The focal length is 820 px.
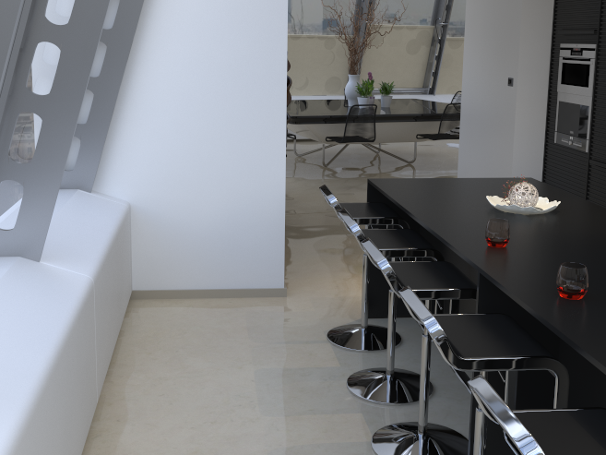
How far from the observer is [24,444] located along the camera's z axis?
223 cm

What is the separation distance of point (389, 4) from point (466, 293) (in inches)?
438

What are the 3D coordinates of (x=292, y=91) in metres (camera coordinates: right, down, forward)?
(-0.17, -2.27, 13.60)

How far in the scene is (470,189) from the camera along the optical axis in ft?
14.8

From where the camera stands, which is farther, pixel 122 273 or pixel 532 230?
pixel 122 273

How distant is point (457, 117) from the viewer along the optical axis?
33.3 ft

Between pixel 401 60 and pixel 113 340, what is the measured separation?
35.0 ft

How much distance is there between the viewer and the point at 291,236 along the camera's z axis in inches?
275

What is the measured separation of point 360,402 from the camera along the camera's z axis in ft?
12.6

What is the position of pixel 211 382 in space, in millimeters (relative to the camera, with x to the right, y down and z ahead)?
(-446, 754, 4035)

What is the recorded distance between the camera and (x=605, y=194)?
5.98 meters

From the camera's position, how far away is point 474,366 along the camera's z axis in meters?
2.43

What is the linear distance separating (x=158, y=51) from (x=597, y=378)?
3.25 metres

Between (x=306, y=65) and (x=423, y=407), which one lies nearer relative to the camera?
(x=423, y=407)

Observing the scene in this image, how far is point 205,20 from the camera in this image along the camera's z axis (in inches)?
194

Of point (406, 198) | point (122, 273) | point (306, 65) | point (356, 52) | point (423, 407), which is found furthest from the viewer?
point (306, 65)

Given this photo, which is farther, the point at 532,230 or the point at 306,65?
the point at 306,65

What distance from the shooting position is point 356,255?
643 centimetres

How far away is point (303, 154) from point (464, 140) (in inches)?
148

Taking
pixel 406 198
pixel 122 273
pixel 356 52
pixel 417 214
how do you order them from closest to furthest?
pixel 417 214 < pixel 406 198 < pixel 122 273 < pixel 356 52

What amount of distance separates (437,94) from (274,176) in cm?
976

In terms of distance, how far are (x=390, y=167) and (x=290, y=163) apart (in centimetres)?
135

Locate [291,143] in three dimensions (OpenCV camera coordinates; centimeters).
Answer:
(-19, -136, 1315)
